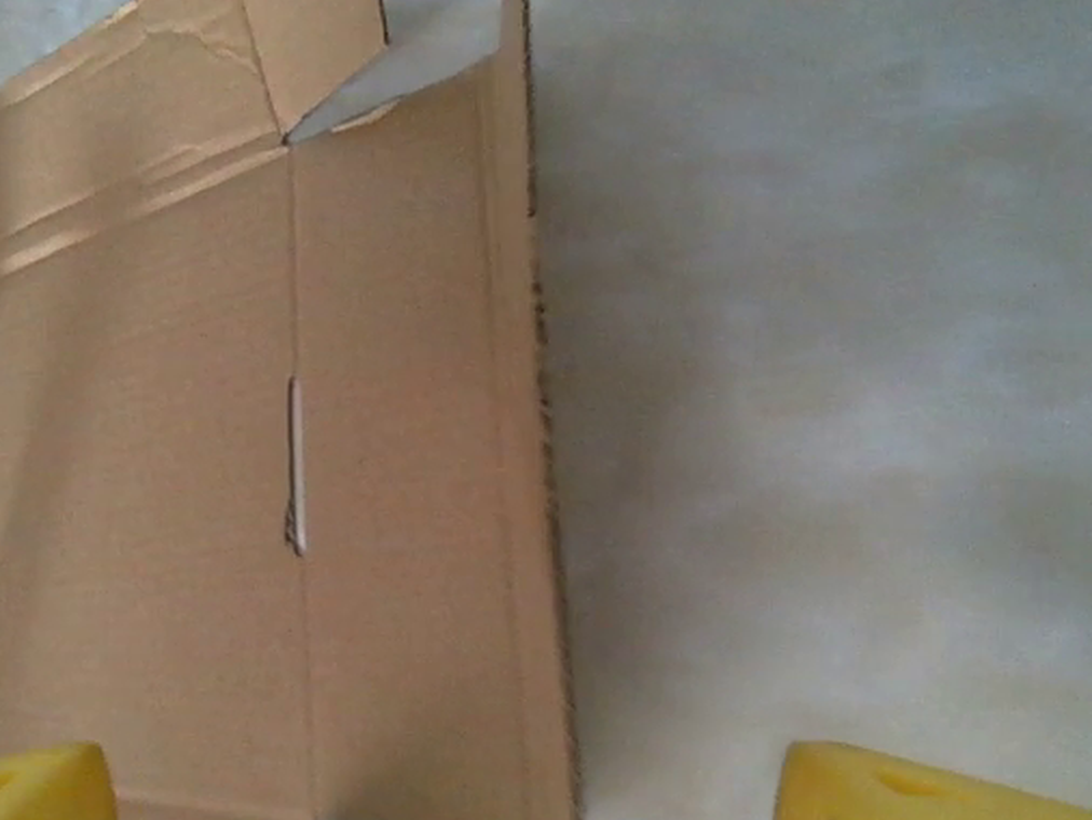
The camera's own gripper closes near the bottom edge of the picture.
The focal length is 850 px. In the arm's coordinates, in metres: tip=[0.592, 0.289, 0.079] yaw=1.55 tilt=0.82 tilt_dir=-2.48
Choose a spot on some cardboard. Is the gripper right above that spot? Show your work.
Cardboard: pixel (182, 477)
Going straight down, the gripper lands at: (642, 719)
Error right in the picture ~ -0.114 m
Error up in the picture ~ 0.050 m
Picture right, in the arm's axes = (cos(yaw), sin(yaw)) = (cos(1.55), sin(1.55)) = (0.021, 1.000)
Picture up, in the arm's axes = (-sin(yaw), cos(yaw)) = (-1.000, 0.021)
Move = error right * picture right + error up * picture up = -0.114 * (0.021, 1.000) + 0.050 * (-1.000, 0.021) = (-0.052, -0.113) m
New position = tip + move = (0.592, 0.289) + (-0.052, -0.113) = (0.540, 0.176) m
Length of the move = sqrt((-0.052)**2 + (-0.113)**2) = 0.124 m
Lined up (within 0.02 m)? 0.124 >= 0.02, so no
